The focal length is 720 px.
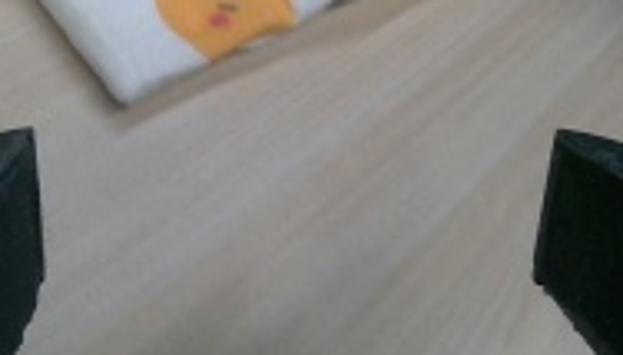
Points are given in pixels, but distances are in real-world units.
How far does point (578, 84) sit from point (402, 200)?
0.08m

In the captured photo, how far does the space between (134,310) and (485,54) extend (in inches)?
5.11

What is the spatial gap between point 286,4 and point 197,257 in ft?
0.24

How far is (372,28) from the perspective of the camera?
8.23 inches

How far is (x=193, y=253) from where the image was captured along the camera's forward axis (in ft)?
0.51

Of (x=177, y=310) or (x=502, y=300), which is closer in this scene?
(x=177, y=310)

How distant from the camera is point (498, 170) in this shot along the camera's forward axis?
0.20 metres

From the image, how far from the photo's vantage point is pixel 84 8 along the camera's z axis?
0.542 feet

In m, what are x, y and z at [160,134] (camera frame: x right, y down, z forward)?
(-0.036, -0.010, 0.168)

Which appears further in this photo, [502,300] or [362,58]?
[362,58]

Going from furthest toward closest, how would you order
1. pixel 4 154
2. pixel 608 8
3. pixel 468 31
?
pixel 608 8 > pixel 468 31 > pixel 4 154

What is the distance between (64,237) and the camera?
147 mm

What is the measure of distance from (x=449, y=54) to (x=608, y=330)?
0.443 feet

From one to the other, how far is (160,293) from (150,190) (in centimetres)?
2.4

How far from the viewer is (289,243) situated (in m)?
0.16

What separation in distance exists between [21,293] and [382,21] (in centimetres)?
15.1

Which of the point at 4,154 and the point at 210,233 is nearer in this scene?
the point at 4,154

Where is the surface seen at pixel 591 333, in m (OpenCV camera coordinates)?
(0.033, 0.018, 0.092)

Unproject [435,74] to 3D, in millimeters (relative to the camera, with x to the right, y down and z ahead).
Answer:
(34, -29, 207)

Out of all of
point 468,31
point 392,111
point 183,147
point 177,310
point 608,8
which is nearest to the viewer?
point 177,310

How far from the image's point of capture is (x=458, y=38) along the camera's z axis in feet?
0.72

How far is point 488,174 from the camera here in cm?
19.3

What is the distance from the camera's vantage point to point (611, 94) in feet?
0.74
